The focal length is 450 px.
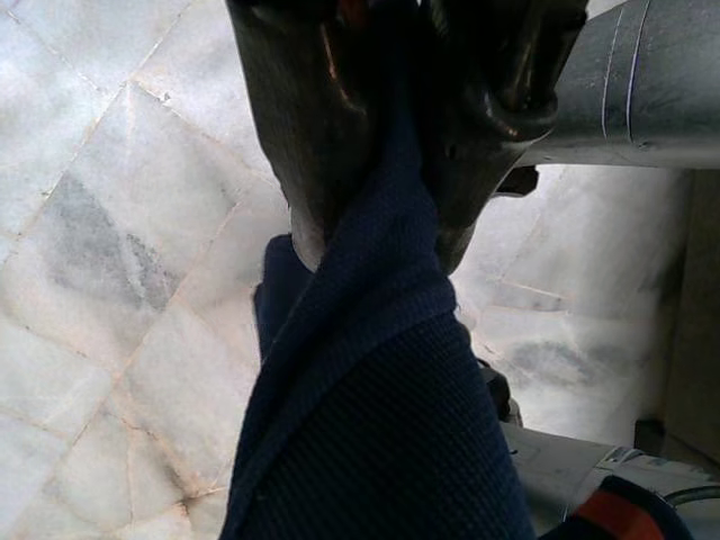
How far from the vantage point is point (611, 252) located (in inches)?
32.28

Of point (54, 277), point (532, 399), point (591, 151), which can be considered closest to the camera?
point (591, 151)

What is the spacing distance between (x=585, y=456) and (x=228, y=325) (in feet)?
1.980

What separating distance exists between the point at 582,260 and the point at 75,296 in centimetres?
86.2

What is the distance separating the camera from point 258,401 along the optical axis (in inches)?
2.42

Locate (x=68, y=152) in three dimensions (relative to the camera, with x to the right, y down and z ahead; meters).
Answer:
(-0.449, -0.190, 0.683)

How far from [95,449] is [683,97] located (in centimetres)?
89.0

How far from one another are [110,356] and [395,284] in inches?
31.49

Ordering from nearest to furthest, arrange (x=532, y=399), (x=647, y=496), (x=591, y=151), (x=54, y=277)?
(x=647, y=496) → (x=591, y=151) → (x=54, y=277) → (x=532, y=399)

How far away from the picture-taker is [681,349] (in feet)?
2.744

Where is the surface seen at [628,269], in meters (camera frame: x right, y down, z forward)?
(0.496, -0.013, 0.829)

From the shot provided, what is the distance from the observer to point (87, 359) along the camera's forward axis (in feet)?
2.382

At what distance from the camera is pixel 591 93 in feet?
0.764

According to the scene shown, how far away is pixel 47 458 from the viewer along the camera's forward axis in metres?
0.742

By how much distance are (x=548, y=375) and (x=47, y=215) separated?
0.885 m

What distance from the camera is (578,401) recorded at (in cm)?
84.2

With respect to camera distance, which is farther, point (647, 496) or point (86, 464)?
point (86, 464)

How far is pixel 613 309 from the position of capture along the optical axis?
832 millimetres

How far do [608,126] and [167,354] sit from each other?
727 mm

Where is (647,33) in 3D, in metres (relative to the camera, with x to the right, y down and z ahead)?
(0.135, -0.115, 0.210)

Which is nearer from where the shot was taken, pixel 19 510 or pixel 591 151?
pixel 591 151

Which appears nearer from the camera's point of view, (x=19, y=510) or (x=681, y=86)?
(x=681, y=86)

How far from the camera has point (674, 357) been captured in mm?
848
